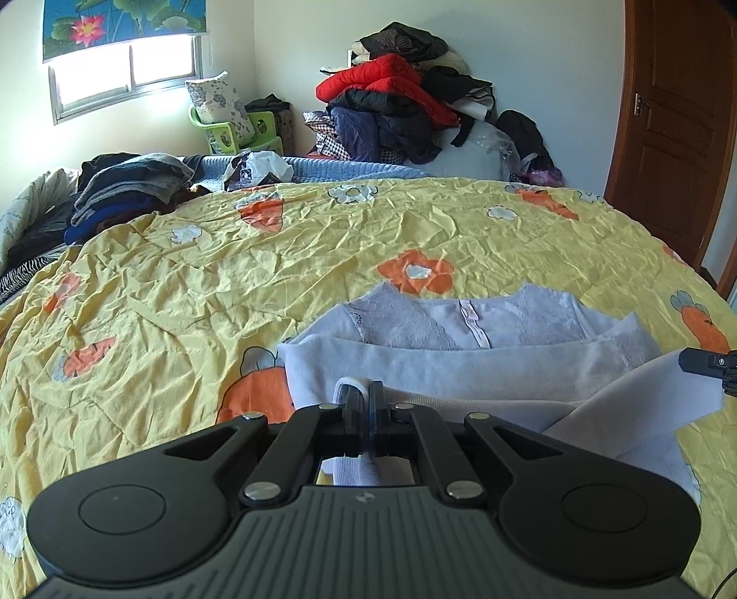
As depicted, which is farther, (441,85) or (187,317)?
(441,85)

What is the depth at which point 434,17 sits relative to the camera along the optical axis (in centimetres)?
151.1

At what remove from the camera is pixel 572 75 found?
1.38m

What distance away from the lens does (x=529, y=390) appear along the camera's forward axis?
0.878 ft

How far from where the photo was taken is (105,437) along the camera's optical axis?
0.746 ft

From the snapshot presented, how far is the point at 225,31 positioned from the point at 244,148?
1100 millimetres

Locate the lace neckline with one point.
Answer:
(407, 324)

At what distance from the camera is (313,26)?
1.84 m

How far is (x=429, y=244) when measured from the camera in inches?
19.23

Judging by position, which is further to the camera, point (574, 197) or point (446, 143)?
point (446, 143)

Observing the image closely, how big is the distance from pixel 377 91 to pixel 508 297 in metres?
1.32

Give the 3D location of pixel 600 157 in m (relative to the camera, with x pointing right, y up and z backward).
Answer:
(1.429, 0.904, -1.577)

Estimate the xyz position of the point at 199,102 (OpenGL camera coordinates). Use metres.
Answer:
(-0.987, 1.227, -1.632)

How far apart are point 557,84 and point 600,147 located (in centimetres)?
45.4

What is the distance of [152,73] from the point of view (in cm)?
151.6

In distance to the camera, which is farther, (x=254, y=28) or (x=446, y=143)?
(x=254, y=28)

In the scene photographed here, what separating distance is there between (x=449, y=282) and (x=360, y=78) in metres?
1.41

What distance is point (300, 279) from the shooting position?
1.348ft

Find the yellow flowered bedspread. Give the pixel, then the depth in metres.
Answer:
(230,285), 0.396 metres
